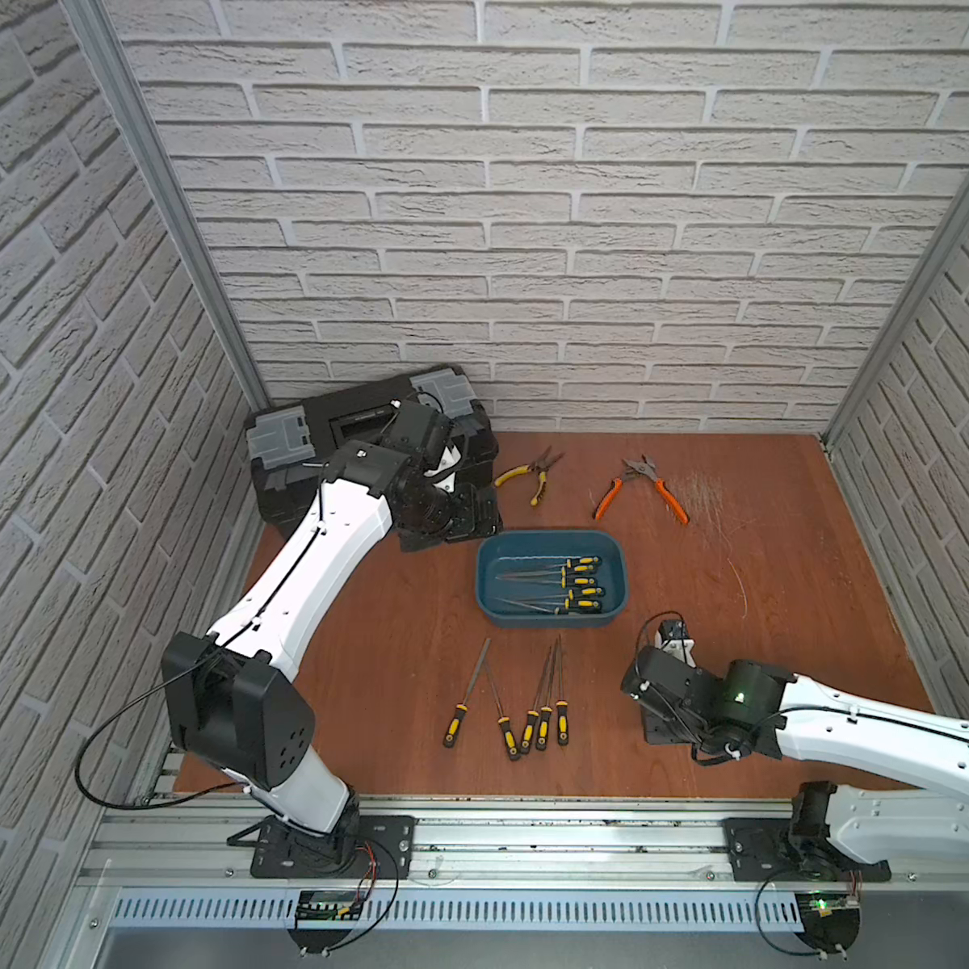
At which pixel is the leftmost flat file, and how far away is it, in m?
(452, 731), 0.840 m
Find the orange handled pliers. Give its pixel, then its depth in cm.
(633, 470), 116.3 cm
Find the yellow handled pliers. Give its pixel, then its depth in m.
(542, 463), 1.173 m
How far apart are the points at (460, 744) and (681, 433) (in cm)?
76.8
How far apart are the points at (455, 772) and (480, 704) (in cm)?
9.8
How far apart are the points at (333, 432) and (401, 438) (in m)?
0.401
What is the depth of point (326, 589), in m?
0.505
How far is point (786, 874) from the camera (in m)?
0.736
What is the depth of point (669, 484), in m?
1.149
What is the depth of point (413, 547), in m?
0.731
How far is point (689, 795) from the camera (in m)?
0.801
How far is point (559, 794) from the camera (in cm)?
80.0
